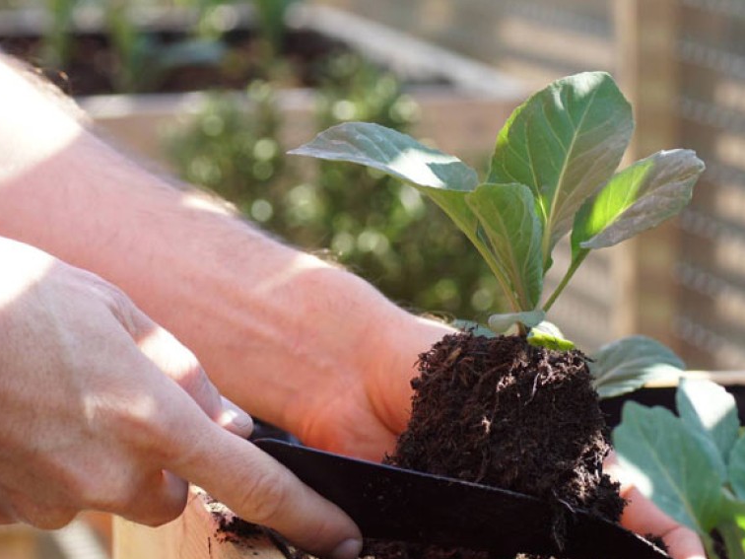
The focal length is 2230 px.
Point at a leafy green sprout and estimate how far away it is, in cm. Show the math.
Location: (534, 187)
Endpoints: (293, 153), (692, 191)
Size in the image = sqrt((692 - 293)**2 + (191 - 153)**2) = 401 px
Physical size ~ 15.6 cm
Depth = focal length * physical size / size in the image = 2230 * 15.6 / 401 = 86.8 cm
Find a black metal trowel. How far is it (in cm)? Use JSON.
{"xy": [457, 512], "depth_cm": 84.9}
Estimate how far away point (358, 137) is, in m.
0.84
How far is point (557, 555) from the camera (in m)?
0.87
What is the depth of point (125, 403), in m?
0.85
